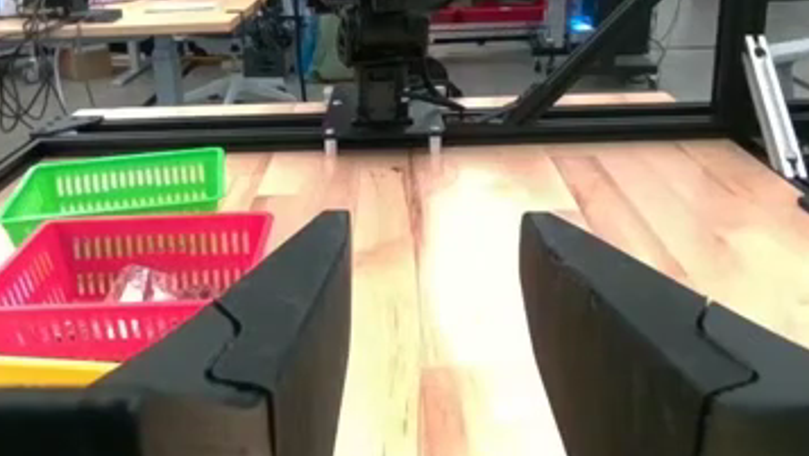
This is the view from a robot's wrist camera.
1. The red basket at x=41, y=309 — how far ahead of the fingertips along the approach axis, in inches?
About 9.0 inches
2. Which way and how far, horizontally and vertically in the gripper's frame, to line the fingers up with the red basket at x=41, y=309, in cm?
Left by 18.4 centimetres; down by 16.7 centimetres
